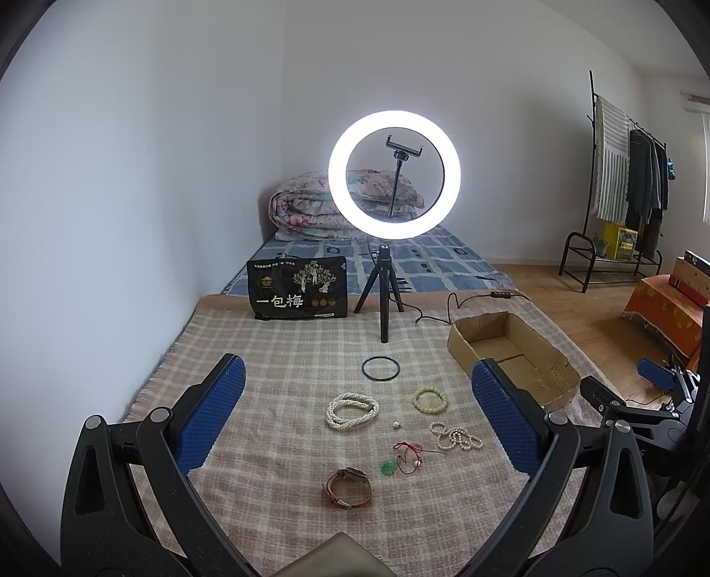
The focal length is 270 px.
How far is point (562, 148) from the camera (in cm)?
152.9
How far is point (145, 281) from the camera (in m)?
0.436
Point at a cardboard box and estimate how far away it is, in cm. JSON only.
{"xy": [536, 367], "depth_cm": 45.3}
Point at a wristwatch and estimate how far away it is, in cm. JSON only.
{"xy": [353, 473], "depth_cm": 28.2}
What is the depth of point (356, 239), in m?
1.322
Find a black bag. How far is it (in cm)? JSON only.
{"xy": [289, 287], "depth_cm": 62.3}
